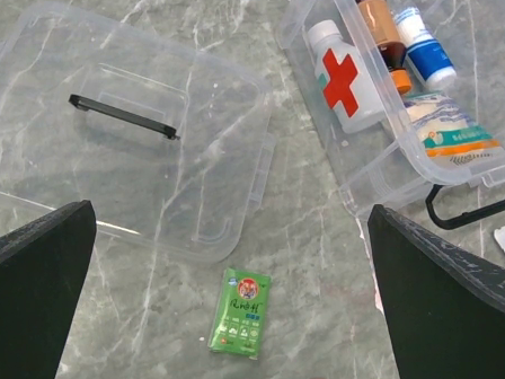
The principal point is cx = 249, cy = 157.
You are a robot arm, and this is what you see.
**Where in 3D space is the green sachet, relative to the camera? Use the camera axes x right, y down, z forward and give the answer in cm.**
(-0.6, 10.9, 34.7)

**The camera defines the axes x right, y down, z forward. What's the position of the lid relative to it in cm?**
(-17.5, -6.6, 39.1)

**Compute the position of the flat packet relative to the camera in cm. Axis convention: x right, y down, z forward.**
(16.0, -1.6, 40.2)

